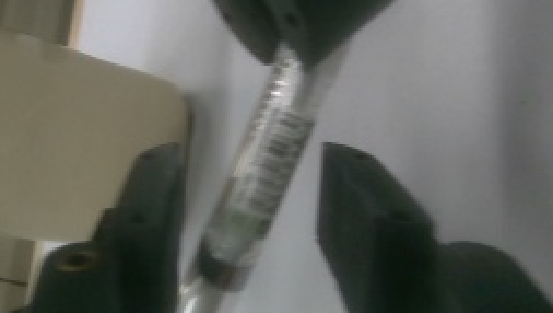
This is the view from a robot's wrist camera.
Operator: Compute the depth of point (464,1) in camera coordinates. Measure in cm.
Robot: approximately 13.7 cm
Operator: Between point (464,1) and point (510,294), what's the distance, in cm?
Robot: approximately 9.6 cm
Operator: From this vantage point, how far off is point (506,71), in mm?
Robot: approximately 125 mm
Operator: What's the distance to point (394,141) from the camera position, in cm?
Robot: approximately 14.4 cm
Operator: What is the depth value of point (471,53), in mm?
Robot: approximately 133 mm
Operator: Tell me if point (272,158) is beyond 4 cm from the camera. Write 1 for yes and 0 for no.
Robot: 1
